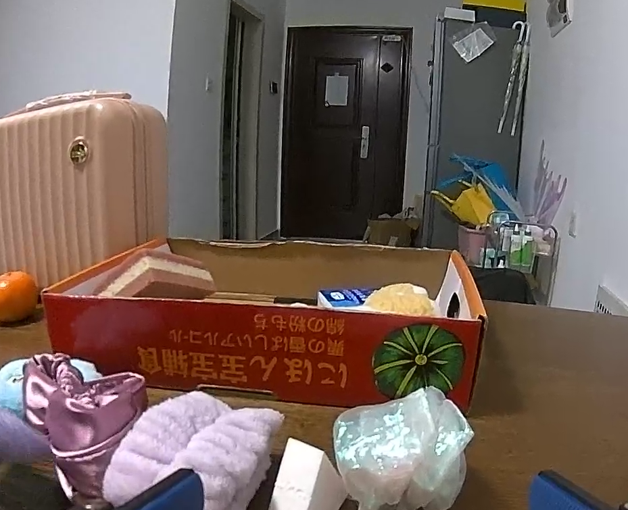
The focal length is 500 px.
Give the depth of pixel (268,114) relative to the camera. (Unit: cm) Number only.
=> 437.5
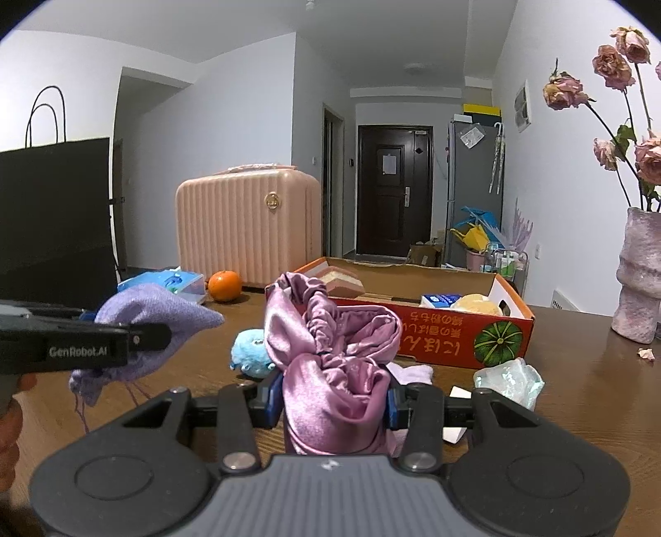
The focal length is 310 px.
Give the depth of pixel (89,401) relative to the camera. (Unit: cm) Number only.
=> 13.9
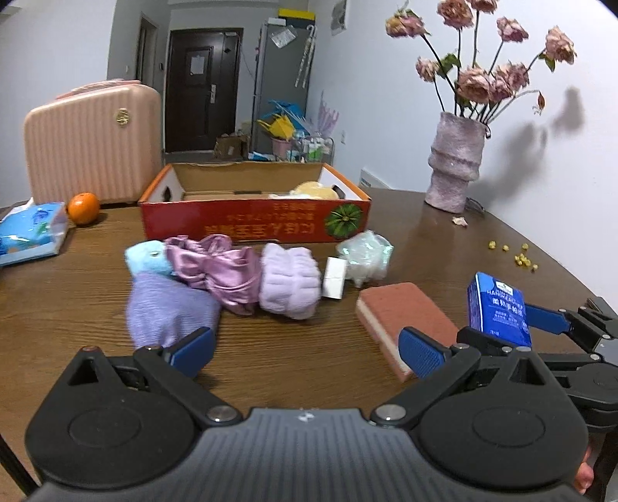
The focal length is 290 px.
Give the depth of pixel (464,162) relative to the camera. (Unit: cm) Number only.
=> 56.5
